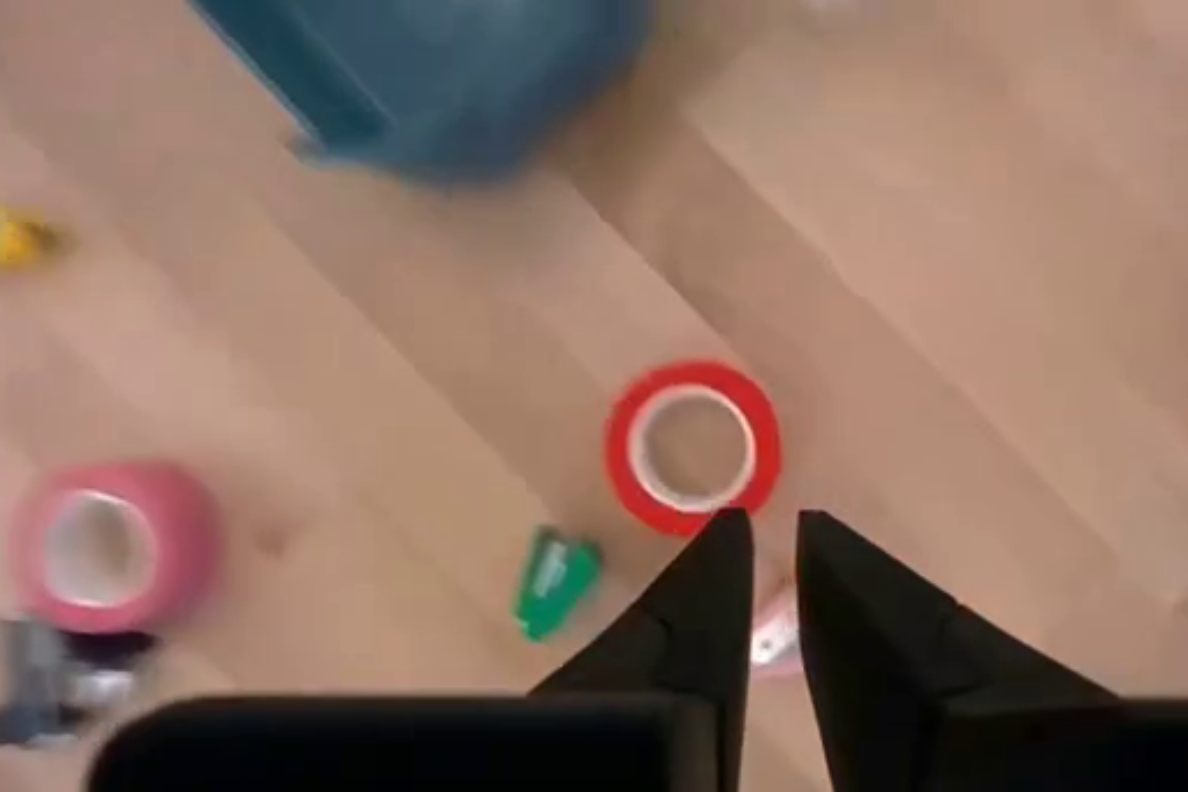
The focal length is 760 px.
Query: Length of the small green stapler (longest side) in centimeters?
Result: 3.9 cm.
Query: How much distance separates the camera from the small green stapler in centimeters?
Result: 27.4 cm.
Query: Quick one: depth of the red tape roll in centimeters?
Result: 28.5 cm.
